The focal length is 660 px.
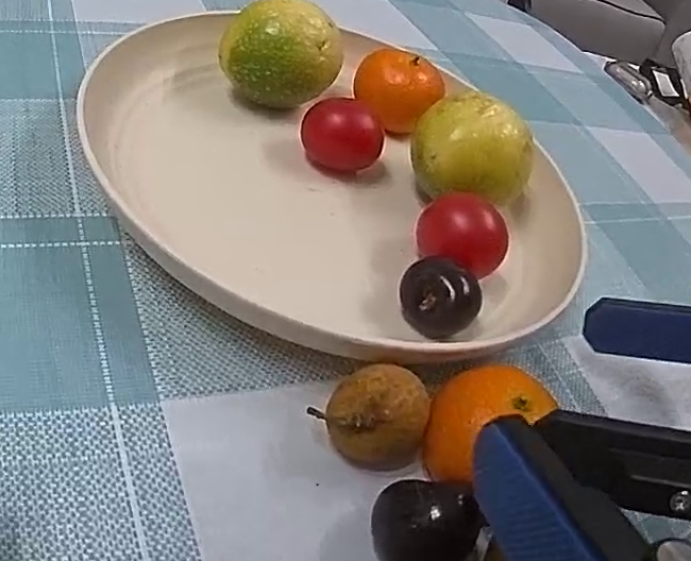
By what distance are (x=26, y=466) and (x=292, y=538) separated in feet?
0.219

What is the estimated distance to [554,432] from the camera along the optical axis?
141 millimetres

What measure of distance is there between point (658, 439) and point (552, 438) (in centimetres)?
2.5

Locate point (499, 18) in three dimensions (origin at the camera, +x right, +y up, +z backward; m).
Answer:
(0.136, 0.211, -0.503)

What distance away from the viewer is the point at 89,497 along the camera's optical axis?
13.9 centimetres

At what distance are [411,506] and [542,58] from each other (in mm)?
407

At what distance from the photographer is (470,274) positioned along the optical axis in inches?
8.04

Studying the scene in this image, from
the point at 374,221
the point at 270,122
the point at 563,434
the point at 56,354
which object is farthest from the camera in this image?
the point at 270,122

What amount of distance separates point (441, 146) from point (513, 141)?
28 millimetres

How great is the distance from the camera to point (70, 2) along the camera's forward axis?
0.302 metres

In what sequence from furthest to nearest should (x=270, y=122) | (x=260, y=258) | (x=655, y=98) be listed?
(x=655, y=98)
(x=270, y=122)
(x=260, y=258)

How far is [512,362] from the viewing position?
8.75 inches

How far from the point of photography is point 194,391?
0.170m

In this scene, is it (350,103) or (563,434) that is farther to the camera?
(350,103)

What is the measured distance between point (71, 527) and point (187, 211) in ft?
0.372

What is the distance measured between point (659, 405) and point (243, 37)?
0.220 meters

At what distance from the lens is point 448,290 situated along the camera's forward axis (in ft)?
0.652

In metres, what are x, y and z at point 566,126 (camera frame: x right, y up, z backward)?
(0.140, 0.090, -0.382)

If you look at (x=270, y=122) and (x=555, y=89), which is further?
(x=555, y=89)

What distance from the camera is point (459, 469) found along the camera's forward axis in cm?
15.8

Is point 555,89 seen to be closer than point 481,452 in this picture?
No

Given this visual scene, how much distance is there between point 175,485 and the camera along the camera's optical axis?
0.150 m

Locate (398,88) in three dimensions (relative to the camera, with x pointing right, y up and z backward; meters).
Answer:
(0.025, 0.082, -0.275)
